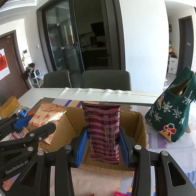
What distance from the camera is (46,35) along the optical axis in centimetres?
137.2

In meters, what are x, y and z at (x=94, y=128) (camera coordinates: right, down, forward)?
(-0.004, 0.035, 0.104)

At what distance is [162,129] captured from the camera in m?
0.26

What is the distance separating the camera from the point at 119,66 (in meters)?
1.42

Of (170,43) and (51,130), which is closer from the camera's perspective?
(51,130)

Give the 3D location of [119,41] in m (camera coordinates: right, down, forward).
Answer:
(0.270, -0.758, 1.080)

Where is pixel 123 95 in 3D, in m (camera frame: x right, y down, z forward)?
(0.155, -0.017, 0.558)

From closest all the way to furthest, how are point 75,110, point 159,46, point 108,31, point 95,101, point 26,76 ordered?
point 75,110, point 95,101, point 159,46, point 108,31, point 26,76

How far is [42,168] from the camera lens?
0.04 meters

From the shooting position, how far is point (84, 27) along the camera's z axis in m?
2.81

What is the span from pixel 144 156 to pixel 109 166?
246 mm

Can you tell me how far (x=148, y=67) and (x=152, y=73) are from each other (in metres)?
0.11

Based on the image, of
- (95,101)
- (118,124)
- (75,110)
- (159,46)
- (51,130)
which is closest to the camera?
(118,124)

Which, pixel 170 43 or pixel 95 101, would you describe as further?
pixel 170 43

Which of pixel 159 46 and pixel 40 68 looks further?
pixel 40 68

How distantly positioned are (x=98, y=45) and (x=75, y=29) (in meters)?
2.19

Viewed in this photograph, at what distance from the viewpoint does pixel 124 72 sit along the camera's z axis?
59.9 cm

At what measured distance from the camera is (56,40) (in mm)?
1436

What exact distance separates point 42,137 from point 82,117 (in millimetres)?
181

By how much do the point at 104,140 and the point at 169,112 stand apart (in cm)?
25.1

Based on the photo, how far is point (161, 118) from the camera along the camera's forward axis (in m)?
0.25

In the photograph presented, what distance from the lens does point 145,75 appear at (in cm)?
118.6

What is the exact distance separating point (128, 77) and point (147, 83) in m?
0.84
